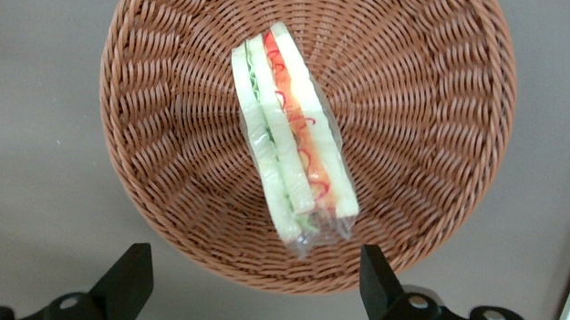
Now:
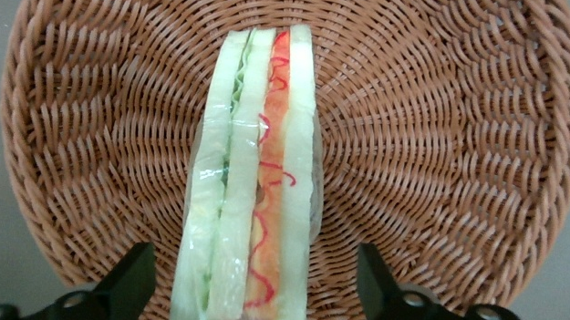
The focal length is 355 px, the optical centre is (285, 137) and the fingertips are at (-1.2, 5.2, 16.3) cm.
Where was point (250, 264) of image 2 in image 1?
[308, 178]
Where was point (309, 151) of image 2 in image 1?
[316, 99]
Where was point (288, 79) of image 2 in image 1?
[283, 61]
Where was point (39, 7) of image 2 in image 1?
[112, 89]
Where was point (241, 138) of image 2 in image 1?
[270, 110]
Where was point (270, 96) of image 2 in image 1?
[276, 77]
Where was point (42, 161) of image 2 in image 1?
[151, 189]
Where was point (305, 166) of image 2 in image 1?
[317, 108]
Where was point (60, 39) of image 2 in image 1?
[130, 105]
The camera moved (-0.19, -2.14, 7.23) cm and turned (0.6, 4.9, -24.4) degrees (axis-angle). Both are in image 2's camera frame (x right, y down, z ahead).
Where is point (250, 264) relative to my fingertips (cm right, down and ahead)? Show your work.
Same point in image 1: (308, 178)
Lens distortion: small
Without the rotation = (308, 178) rotated by (-0.6, -4.9, 24.4) degrees = (259, 181)
Disparity in y = 181 - 264 = -83 px
Pixels from centre = 181 - 137 = 44 px
Depth = (focal length × move down - pixels from centre × move ahead) / disparity = (355 × (-2.14) - 44 × 7.23) / (-83) = (-759.7 - 318.12) / (-83) = -1077.82 / (-83) = 13.0 cm
Right of the camera = (x - centre x) × depth / focal length = (250 - 285) × 13.0 / 355 = -1.3 cm
Down from the camera = (y - centre y) × depth / focal length = (264 - 137) × 13.0 / 355 = 4.7 cm
From the fingertips = (right, down, depth) - fingertips = (-1.3, 4.7, 13.0) - (-1.2, 5.2, 16.3) = (-0.1, -0.5, -3.3) cm
Between the fingers? maybe
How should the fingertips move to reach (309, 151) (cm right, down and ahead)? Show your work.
Same point in image 1: (316, 99)
Lens distortion: small
Without the rotation = (316, 99) rotated by (-0.6, -4.9, 24.4) degrees = (299, 113)
Disparity in y = 113 - 151 = -38 px
Pixels from centre = 113 - 137 = -24 px
Depth = (focal length × move down - pixels from centre × move ahead) / disparity = (355 × (-2.14) - (-24) × 7.23) / (-38) = (-759.7 - (-173.52)) / (-38) = -586.18 / (-38) = 15.4 cm
Right of the camera = (x - centre x) × depth / focal length = (309 - 285) × 15.4 / 355 = 1.0 cm
Down from the camera = (y - centre y) × depth / focal length = (151 - 137) × 15.4 / 355 = 0.6 cm
From the fingertips = (right, down, depth) - fingertips = (1.0, 0.6, 15.4) - (-1.2, 5.2, 16.3) = (2.2, -4.6, -0.9) cm
Between the fingers? no
